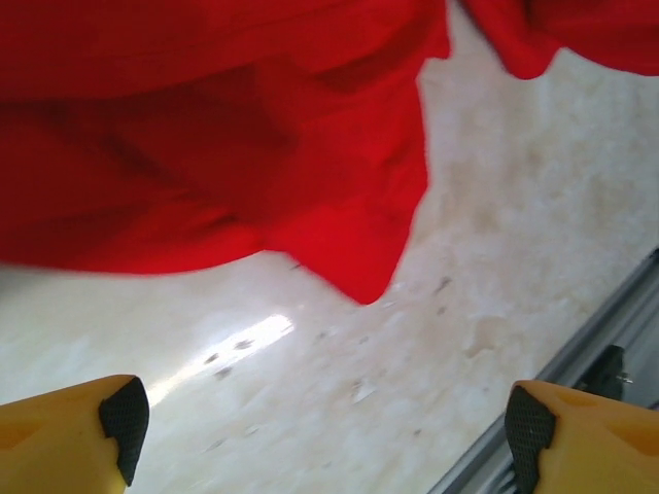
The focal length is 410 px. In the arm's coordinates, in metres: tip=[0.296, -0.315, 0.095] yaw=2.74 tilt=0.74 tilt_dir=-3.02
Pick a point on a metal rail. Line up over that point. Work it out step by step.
Metal rail: at (583, 348)
Where the gripper would land: (199, 321)
Gap right in the picture: about 0.366 m
Gap up in the picture: about -0.090 m
Picture right, in the arm's axes = (cos(yaw), sin(yaw)) = (cos(2.74), sin(2.74)) = (-0.920, 0.391)
Picture up, in the arm's axes = (-sin(yaw), cos(yaw)) = (-0.391, -0.920)
Move = gap right * picture right + gap up * picture up = 0.366 * (-0.920, 0.391) + (-0.090) * (-0.391, -0.920) = (-0.302, 0.226) m
New position = tip + move = (0.296, -0.315) + (-0.302, 0.226) = (-0.006, -0.089) m
Distance to move = sqrt((-0.302)^2 + 0.226^2) = 0.377 m
Lined up to begin with (within 0.02 m)? 0.377 >= 0.02, so no
